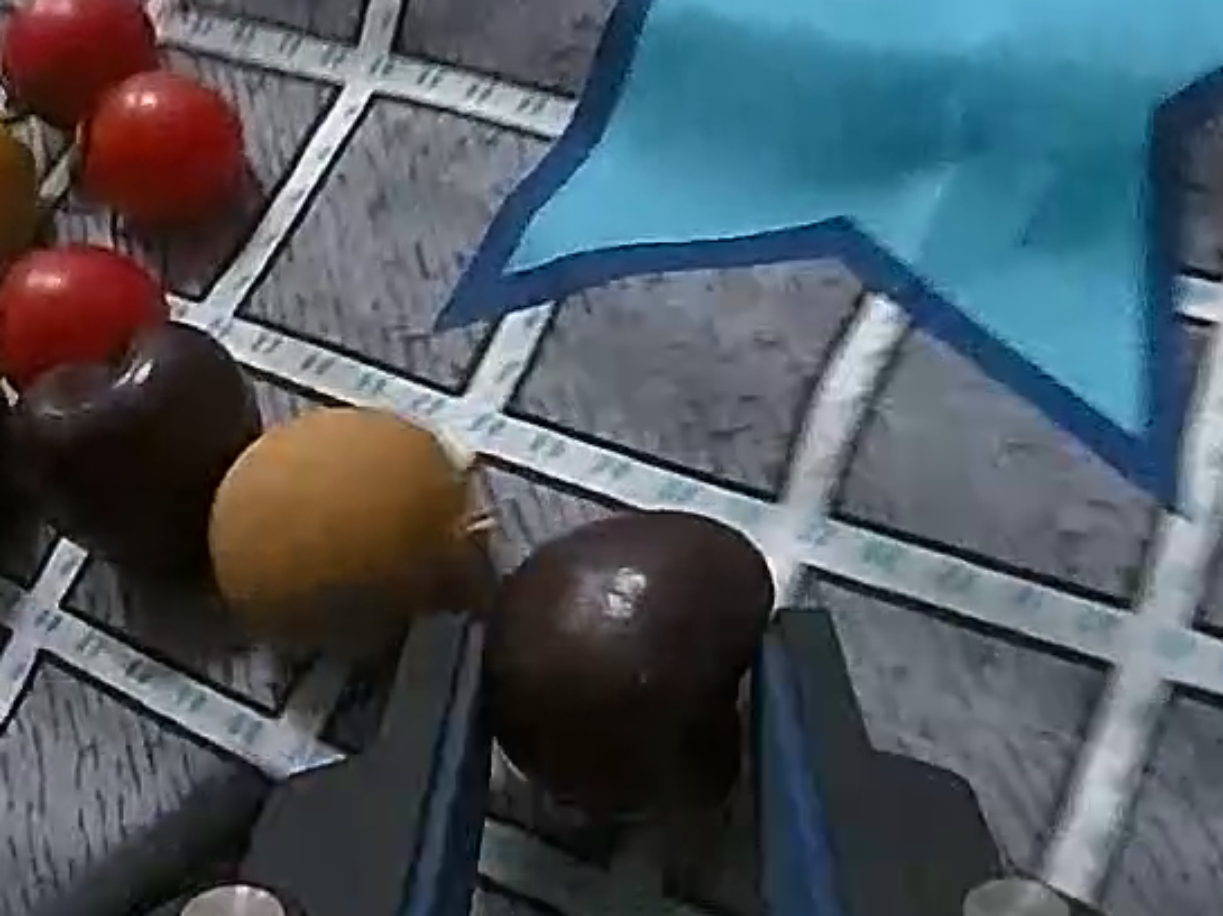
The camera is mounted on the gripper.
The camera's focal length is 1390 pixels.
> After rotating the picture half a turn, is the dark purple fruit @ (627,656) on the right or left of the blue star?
Right
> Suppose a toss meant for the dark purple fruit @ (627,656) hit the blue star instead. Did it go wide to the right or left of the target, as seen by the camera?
Right
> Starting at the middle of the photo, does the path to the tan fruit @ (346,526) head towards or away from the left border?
Towards
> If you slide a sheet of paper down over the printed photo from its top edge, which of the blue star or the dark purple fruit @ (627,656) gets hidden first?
The blue star
